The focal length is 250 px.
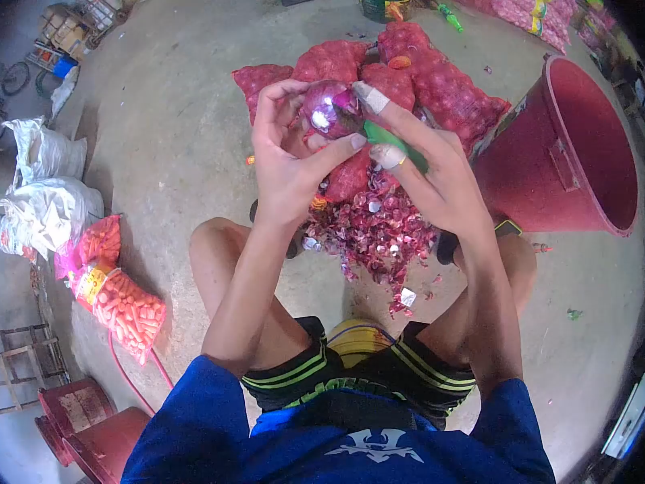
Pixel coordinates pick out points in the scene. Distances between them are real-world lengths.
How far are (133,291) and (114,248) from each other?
229 millimetres

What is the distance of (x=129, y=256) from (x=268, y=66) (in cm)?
106.3

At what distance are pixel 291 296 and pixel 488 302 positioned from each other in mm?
694

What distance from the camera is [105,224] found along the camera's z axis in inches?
33.02

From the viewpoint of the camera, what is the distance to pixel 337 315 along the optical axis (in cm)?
83.7

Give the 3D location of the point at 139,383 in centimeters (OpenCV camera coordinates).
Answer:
(-99.6, 79.0, 93.3)

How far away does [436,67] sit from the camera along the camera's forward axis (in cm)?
64.0

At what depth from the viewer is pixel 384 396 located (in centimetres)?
36.1

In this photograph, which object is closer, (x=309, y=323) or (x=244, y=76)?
(x=309, y=323)

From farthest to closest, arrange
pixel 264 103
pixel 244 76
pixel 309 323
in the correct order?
pixel 244 76 > pixel 309 323 > pixel 264 103

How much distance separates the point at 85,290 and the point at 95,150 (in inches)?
38.59

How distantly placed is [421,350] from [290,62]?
1.16 meters

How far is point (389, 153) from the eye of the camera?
19.4 cm

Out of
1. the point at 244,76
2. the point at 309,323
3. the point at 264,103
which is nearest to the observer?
the point at 264,103

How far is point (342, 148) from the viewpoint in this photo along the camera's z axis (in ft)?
0.69

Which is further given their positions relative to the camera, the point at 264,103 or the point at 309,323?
the point at 309,323

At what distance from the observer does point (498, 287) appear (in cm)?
23.2

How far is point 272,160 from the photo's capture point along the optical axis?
8.68 inches

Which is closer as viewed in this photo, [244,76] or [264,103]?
[264,103]

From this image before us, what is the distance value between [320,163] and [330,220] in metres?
0.61

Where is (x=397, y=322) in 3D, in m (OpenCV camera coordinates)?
(0.259, 0.271, 0.795)

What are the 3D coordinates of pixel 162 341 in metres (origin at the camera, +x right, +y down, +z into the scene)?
(-0.720, 0.456, 0.899)

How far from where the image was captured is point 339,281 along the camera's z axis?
0.83 meters
